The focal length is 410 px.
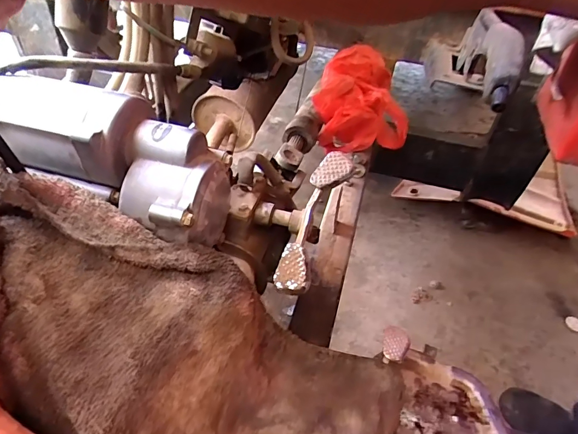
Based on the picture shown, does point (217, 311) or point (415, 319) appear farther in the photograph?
point (415, 319)

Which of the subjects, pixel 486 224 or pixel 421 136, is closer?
pixel 421 136

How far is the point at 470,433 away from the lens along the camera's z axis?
1.314 feet

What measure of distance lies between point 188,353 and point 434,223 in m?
0.99

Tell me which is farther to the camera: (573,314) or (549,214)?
(549,214)

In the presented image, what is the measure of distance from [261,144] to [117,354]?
116.5cm

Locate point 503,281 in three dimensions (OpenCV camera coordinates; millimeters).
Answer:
(515, 155, 976)

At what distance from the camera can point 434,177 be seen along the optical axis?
2.632 ft

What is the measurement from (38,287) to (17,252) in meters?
0.03

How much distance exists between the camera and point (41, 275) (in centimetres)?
22.9

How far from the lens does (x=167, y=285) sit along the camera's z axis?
0.25 m

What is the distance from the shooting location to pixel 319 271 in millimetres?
520

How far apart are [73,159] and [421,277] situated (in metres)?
0.84

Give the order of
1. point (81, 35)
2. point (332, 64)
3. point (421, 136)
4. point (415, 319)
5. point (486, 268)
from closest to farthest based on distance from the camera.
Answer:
point (81, 35)
point (332, 64)
point (421, 136)
point (415, 319)
point (486, 268)

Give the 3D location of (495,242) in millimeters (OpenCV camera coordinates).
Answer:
(545, 67, 1074)

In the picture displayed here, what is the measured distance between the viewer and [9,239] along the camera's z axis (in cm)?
24.0

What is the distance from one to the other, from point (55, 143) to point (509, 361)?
0.87 metres

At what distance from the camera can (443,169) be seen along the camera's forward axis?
789 millimetres

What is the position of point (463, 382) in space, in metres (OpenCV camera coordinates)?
(0.190, 0.179, 0.443)

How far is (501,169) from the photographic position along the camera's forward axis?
74.8cm

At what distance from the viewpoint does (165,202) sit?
0.26m

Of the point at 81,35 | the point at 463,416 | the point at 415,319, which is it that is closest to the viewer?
the point at 81,35

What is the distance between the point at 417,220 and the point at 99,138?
974 millimetres
